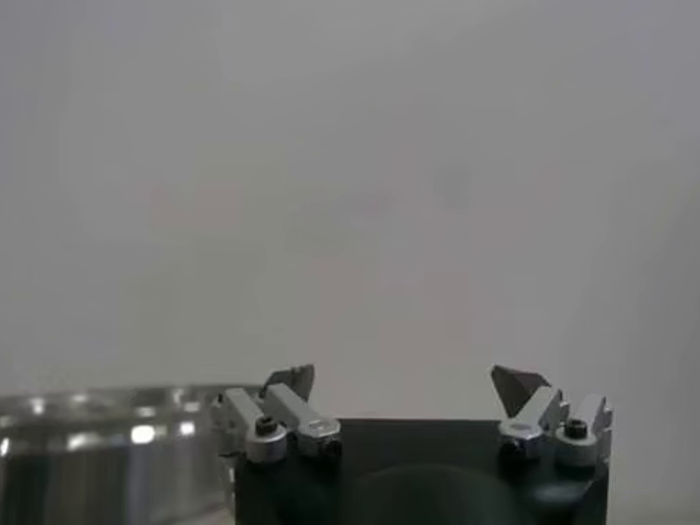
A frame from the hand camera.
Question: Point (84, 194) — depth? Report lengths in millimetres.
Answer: The camera is 589 millimetres from point (84, 194).

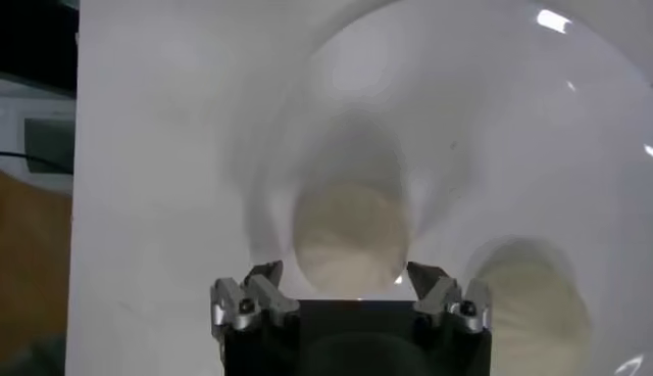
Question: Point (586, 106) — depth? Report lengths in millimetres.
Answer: The camera is 249 millimetres from point (586, 106).

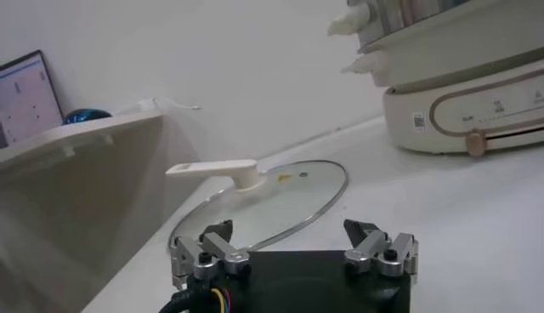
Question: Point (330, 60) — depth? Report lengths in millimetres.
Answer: The camera is 683 millimetres from point (330, 60).

